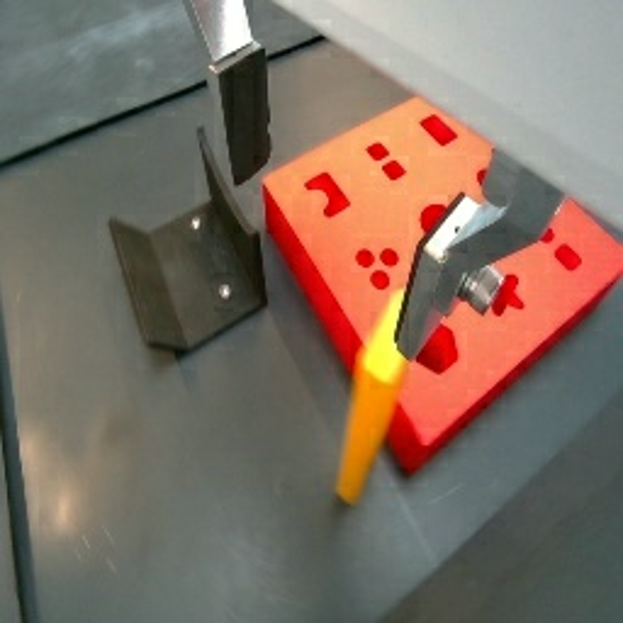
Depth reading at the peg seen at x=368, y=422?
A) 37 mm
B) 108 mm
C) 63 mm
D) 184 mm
D
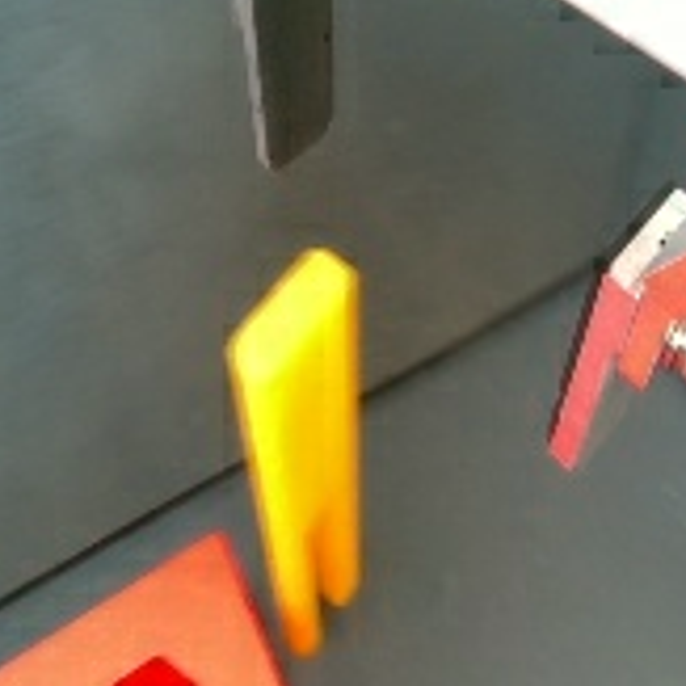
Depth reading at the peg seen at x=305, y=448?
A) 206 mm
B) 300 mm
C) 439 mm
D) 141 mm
A
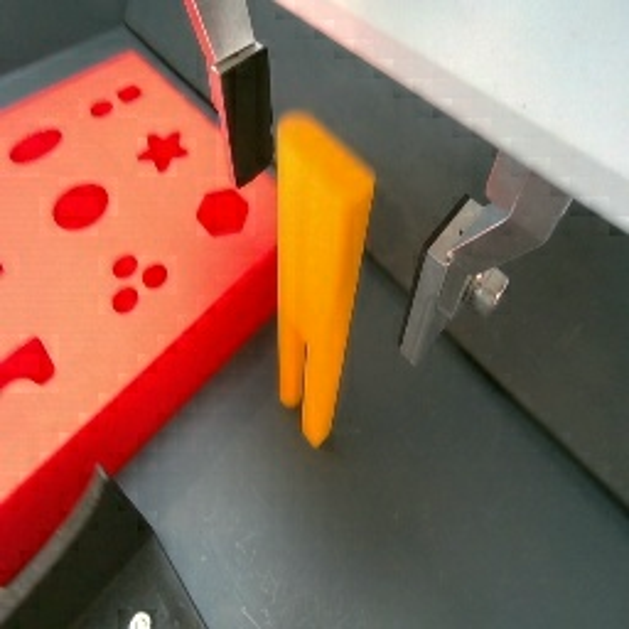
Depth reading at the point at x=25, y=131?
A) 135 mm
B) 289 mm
B
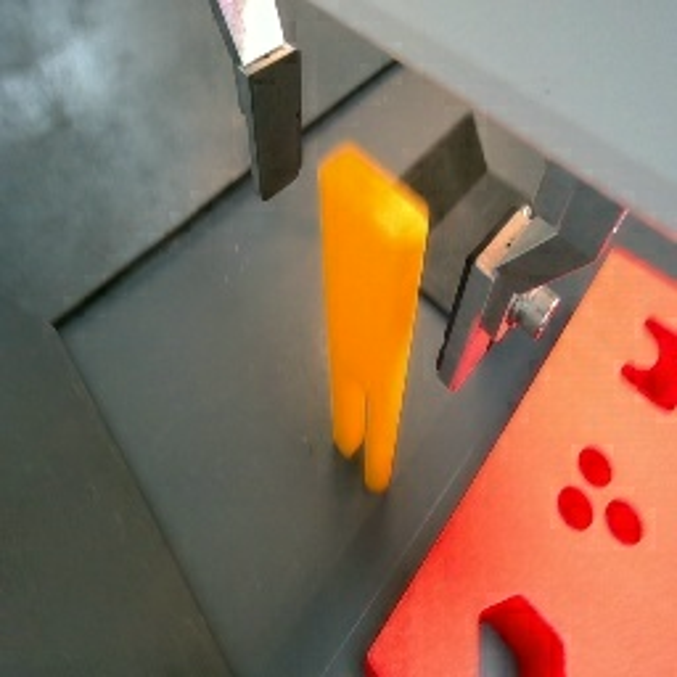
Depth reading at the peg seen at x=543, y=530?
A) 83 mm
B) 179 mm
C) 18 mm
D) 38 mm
B
